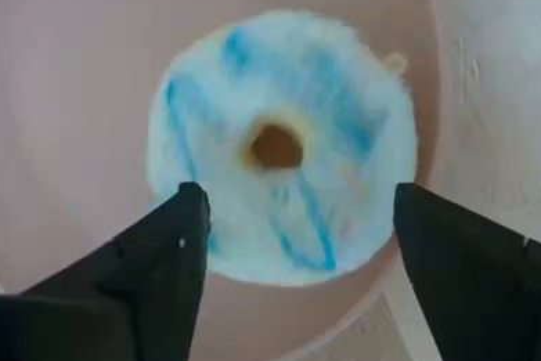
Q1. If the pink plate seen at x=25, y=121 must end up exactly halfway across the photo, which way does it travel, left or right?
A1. Right.

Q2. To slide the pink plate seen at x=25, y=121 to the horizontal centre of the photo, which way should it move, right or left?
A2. Right.

